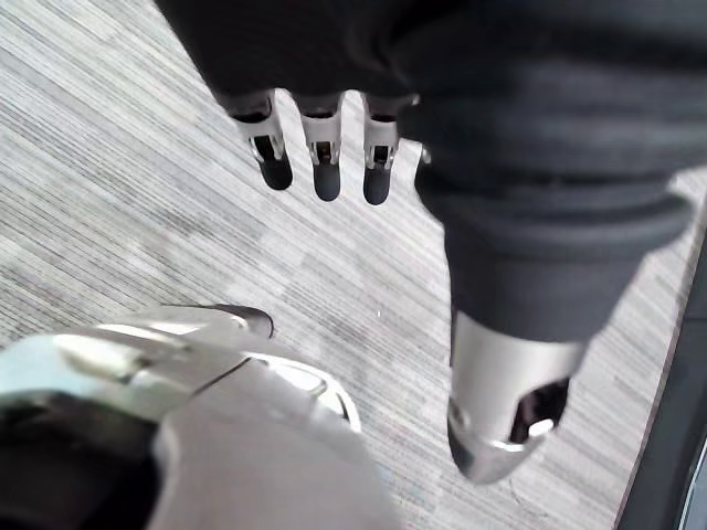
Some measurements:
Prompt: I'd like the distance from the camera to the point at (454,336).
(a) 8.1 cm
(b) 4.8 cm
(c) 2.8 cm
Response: a

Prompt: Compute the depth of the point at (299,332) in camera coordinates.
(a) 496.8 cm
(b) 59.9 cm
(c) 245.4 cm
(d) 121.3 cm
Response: b

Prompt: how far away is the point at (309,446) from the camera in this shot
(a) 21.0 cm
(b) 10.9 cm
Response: b

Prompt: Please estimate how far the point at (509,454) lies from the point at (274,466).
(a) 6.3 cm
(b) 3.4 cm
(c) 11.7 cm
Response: a

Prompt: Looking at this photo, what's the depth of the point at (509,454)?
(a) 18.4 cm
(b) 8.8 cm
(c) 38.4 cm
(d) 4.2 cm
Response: b

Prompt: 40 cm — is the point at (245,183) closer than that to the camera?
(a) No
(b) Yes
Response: a

